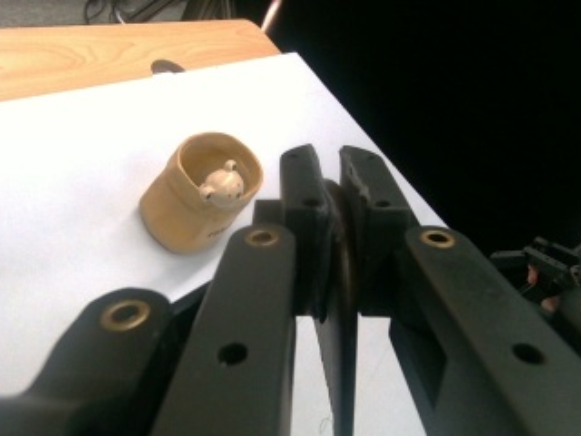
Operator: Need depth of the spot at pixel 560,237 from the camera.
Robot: 1183 millimeters
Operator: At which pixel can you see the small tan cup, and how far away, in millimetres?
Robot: 189,204, 295 millimeters
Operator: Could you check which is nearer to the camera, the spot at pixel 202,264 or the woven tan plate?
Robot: not in frame
